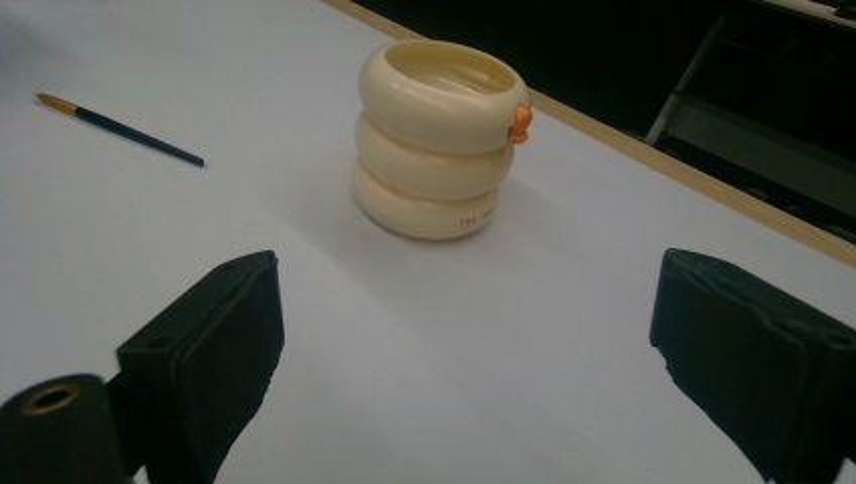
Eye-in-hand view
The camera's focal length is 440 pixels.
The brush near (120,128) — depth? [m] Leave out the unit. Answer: 0.313
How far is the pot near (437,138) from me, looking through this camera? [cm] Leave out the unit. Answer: 23.5
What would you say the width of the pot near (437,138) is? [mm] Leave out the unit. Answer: 96
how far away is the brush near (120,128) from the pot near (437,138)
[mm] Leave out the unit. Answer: 240
